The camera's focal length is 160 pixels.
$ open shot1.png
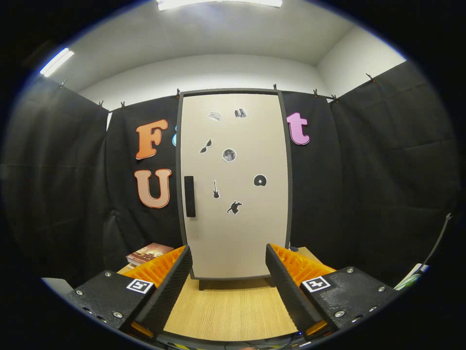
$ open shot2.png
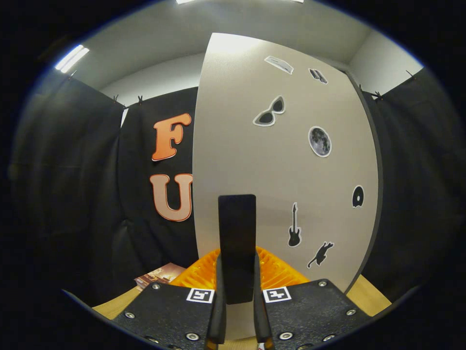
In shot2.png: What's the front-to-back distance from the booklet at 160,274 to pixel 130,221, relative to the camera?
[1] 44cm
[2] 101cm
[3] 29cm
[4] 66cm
3
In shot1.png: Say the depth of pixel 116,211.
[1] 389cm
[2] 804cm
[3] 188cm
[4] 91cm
4
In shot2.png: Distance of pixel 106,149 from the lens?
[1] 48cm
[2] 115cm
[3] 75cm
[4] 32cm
3
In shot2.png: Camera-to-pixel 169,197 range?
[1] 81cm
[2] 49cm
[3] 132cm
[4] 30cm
1
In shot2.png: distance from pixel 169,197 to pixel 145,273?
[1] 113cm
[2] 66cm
2
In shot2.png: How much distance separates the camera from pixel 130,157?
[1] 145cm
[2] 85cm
2
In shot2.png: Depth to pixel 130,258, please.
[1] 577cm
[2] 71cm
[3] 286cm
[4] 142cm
2
